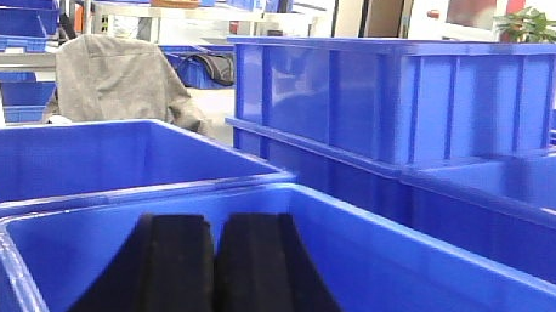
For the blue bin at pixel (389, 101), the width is 0.154 meters.
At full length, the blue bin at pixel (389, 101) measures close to 0.495 meters.
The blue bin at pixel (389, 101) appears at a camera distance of 0.760 meters.
